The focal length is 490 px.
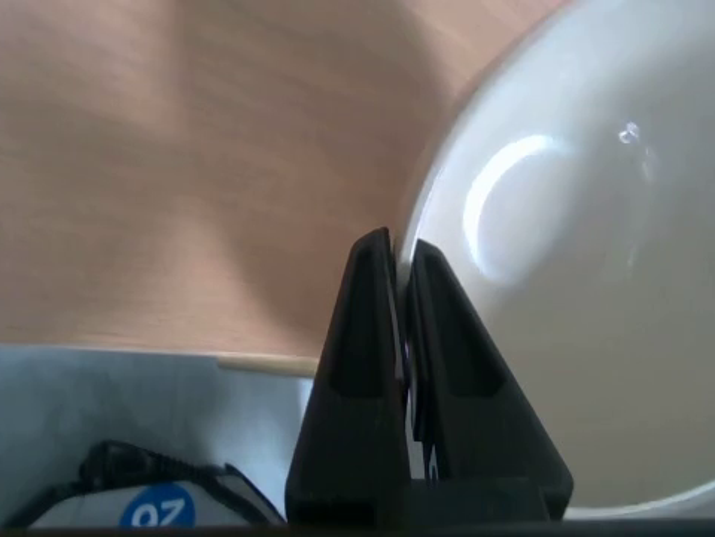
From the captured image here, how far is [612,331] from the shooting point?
0.536 feet

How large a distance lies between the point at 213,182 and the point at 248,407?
90.8cm

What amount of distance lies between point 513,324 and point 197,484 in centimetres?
61.9

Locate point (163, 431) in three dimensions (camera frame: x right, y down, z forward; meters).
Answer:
(-0.353, 0.295, 0.866)

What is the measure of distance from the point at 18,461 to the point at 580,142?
88.2 cm

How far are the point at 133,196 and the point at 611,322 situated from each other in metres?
0.157

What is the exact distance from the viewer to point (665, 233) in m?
0.163

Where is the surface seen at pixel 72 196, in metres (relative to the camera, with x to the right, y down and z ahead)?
(-0.073, -0.019, 0.124)

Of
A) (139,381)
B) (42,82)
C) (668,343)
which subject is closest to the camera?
(42,82)

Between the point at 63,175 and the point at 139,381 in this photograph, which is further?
the point at 139,381

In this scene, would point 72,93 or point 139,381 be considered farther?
point 139,381

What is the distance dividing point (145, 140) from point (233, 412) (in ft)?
2.974

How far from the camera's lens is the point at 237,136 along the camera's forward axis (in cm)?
15.1

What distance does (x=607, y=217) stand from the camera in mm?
164

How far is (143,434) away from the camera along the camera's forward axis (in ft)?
2.770

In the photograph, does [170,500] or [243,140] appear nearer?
[243,140]

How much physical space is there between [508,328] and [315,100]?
0.337ft

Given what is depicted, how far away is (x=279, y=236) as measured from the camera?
161 mm

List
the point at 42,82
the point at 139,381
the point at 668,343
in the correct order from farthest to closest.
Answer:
1. the point at 139,381
2. the point at 668,343
3. the point at 42,82

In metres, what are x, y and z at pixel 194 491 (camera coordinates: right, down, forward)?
(-0.221, 0.301, 0.645)

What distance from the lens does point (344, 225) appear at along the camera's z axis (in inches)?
6.98

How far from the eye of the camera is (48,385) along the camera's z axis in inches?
29.81

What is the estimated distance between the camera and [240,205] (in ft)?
0.501
